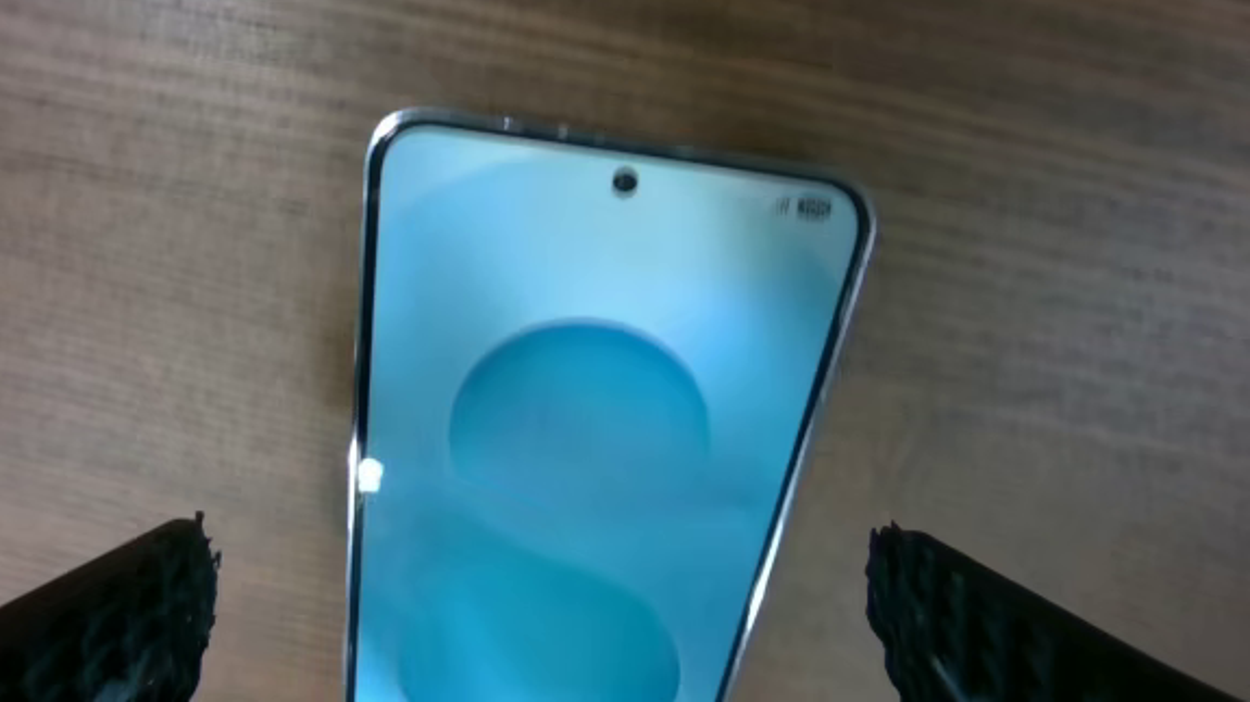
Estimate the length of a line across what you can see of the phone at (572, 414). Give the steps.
Real size ≈ 7.4 cm
Opposite edges: (358, 403), (809, 428)
Size in the image = √((809 - 358)² + (428 - 403)²) = 452 px
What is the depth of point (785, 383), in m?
0.111
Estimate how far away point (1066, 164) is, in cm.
10.9
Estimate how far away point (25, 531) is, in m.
0.129
